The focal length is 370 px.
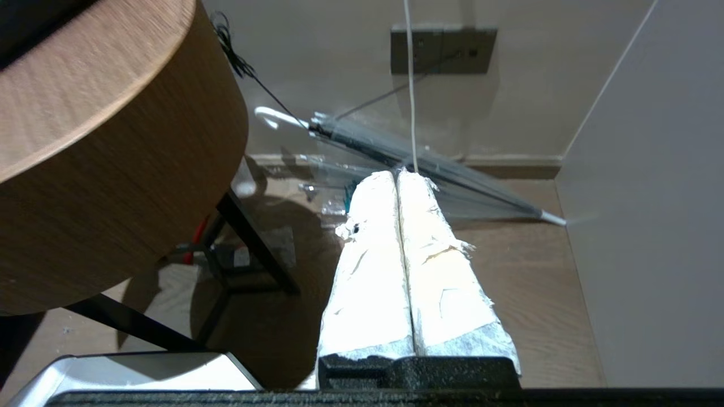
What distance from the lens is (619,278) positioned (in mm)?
624

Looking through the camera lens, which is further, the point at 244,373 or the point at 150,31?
the point at 244,373

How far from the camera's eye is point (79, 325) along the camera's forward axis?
2.636 feet

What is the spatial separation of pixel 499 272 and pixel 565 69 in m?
0.427

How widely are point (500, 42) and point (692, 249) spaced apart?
411 mm

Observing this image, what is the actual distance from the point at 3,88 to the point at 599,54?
78.9 cm

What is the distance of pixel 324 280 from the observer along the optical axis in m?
0.826

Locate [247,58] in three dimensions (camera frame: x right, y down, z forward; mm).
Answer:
(-212, -278, 663)

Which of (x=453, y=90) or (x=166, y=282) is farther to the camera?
(x=166, y=282)

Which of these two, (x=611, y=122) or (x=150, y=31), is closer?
(x=150, y=31)

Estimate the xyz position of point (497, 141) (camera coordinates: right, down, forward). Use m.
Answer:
(0.306, -0.153, 0.818)

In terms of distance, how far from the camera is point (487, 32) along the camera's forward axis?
583 millimetres

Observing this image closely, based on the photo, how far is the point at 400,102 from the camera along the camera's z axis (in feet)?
2.398

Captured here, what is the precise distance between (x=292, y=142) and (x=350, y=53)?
28.2 centimetres

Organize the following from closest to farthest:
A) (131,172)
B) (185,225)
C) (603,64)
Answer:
(131,172) → (185,225) → (603,64)

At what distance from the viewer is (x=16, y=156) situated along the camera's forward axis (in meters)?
0.253

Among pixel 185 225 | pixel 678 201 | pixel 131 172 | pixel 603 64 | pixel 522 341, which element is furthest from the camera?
pixel 522 341

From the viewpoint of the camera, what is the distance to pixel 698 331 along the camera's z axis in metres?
0.450

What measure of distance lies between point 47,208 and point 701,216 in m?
0.676

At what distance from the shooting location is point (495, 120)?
0.762 meters

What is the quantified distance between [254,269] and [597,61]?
30.99 inches

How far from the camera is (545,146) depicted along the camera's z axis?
2.695 ft

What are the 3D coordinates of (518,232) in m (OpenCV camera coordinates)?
(0.363, 0.053, 0.839)
